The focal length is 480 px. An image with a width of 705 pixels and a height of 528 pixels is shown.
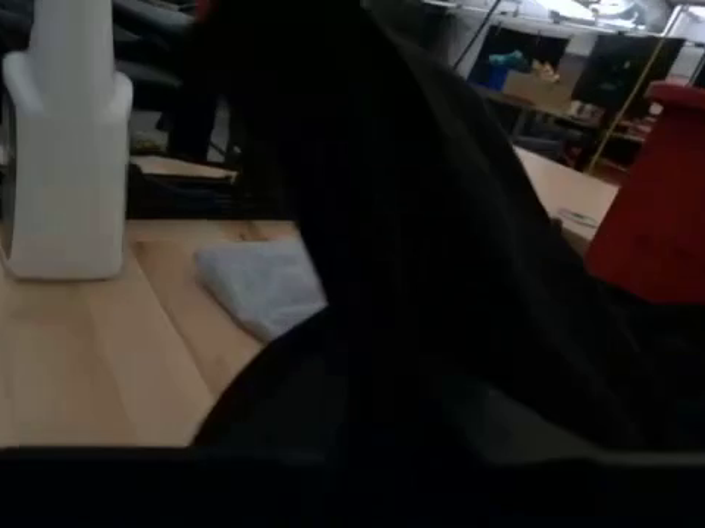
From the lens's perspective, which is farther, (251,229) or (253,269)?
(251,229)

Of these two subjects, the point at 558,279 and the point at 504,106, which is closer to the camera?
the point at 558,279

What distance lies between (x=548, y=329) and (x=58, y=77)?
11.02 inches

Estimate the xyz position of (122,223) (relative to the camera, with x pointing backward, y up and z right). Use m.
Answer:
(-0.319, 0.028, -0.159)

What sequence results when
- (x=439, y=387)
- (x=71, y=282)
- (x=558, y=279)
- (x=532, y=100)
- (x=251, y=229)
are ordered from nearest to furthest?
(x=439, y=387) < (x=558, y=279) < (x=71, y=282) < (x=251, y=229) < (x=532, y=100)

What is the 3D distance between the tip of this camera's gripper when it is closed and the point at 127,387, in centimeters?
19.0

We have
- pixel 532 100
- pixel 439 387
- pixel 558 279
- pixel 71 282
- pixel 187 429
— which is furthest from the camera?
pixel 532 100

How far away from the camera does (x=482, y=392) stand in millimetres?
75

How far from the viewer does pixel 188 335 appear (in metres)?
0.299

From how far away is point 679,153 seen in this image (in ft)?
1.560

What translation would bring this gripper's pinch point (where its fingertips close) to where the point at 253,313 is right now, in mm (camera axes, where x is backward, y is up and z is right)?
(-212, -15, -72)

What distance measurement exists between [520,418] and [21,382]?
251 mm

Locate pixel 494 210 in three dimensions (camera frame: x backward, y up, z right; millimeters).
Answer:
(-111, 12, 32)

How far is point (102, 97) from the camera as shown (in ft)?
0.906

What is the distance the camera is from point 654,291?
0.511 metres

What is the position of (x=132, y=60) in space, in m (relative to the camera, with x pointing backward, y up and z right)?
(-0.768, 0.337, -0.365)

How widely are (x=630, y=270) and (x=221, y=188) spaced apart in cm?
44.2

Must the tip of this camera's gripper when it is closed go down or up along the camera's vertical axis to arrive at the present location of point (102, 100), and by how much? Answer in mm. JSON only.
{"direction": "up", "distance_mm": 117}

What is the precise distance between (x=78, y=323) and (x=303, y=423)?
0.267 meters

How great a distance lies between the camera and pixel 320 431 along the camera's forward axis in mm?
62

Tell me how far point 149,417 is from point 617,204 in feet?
1.642

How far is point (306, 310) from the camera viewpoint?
1.095 feet

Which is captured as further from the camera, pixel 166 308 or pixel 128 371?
pixel 166 308

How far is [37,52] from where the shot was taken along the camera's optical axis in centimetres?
24.9

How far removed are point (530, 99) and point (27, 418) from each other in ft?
11.985

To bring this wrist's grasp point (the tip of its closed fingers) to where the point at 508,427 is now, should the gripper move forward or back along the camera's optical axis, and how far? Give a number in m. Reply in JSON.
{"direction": "back", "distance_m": 0.046}

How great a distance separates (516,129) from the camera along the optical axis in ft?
11.410
